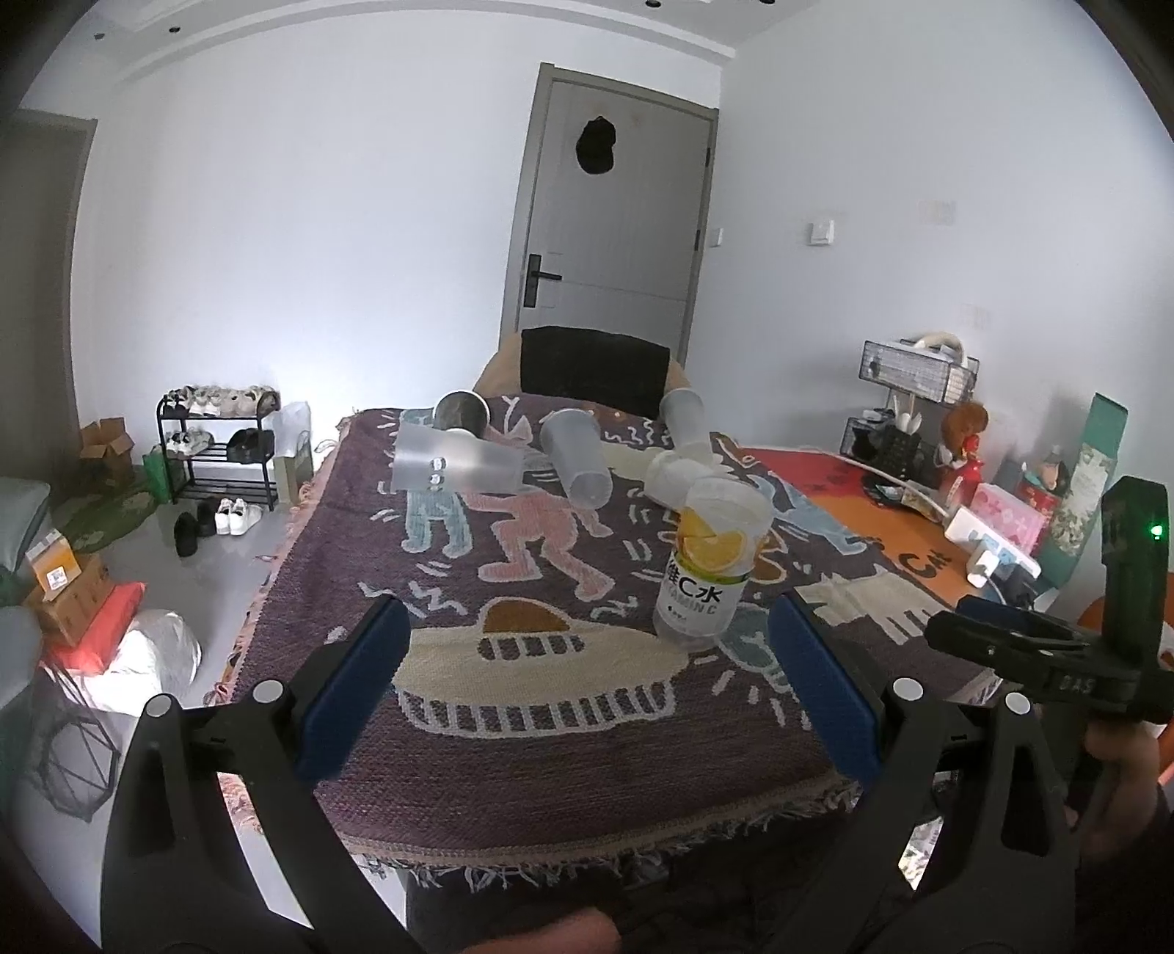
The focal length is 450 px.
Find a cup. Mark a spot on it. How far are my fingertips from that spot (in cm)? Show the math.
Where the fingertips would meet: pixel (585, 588), depth ≈ 13.1 cm
Cup: pixel (569, 435), depth ≈ 59.4 cm
Forward = object depth - fingertip depth = 59.4 - 13.1 = 46.3 cm
Right of the fingertips ≈ -2.3 cm
Down from the fingertips ≈ -8.1 cm
Straight-line distance = sqrt(forward^2 + right^2 + down^2) = sqrt(46.3^2 + (-2.3)^2 + (-8.1)^2) = 47.1 cm
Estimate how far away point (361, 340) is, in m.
1.743
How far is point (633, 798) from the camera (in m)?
0.210
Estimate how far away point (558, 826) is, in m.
0.188
